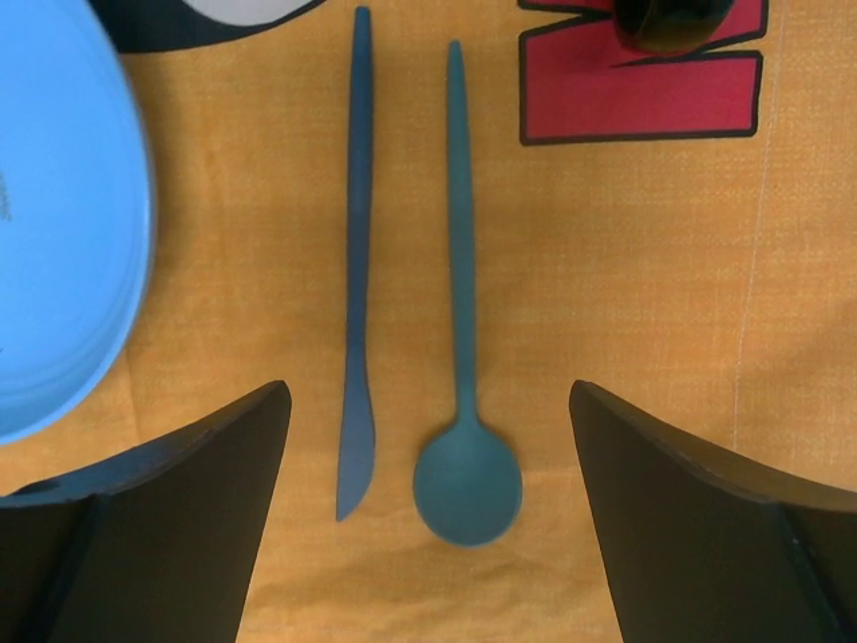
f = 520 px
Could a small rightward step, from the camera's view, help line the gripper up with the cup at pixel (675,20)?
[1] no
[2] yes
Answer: [2]
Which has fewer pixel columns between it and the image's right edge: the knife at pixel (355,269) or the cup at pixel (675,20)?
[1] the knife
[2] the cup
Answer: [2]
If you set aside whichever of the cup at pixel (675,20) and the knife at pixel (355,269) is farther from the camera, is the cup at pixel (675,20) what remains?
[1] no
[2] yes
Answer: [2]
